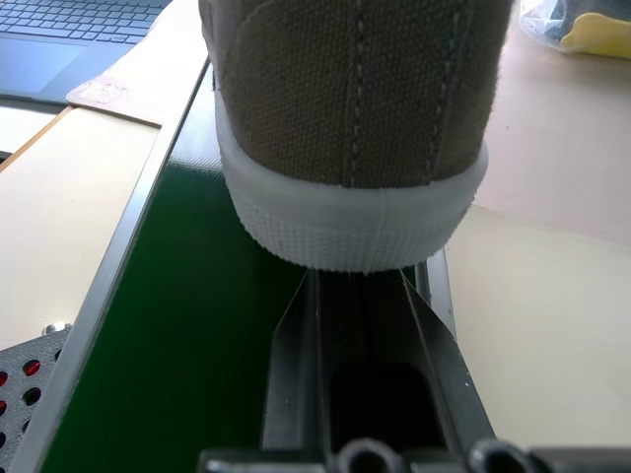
**Question:** The spot at (x=582, y=30) is it farther from camera than the shoe at pixel (x=351, y=117)? (yes/no)
**Answer:** Yes

**Question:** Please tell me the depth of the spot at (x=113, y=17) as seen from the camera. No need to be exact. Answer in a sentence.
**Answer:** The z-distance from the camera to the spot at (x=113, y=17) is 34 centimeters.

**Question:** Depth reading at the spot at (x=522, y=41)? No need to be exact. Answer in a sentence.
**Answer:** The spot at (x=522, y=41) is at a depth of 30 centimeters.

**Question:** What's nearer the camera in this picture, the spot at (x=110, y=203) or the spot at (x=578, y=93)? Answer in a sentence.
**Answer:** Between the spot at (x=110, y=203) and the spot at (x=578, y=93), the one that comes first in depth is the spot at (x=110, y=203).

**Question:** Can you tell how far the spot at (x=35, y=255) is from the camera? No need to be exact. Answer in a sentence.
**Answer:** Along the camera's viewing axis, the spot at (x=35, y=255) is 15 centimeters out.

**Question:** From where this photo was taken, how far away is the spot at (x=626, y=353)? No need to be exact. Answer in a sentence.
**Answer:** Measured from the camera, the spot at (x=626, y=353) is 14 centimeters away.

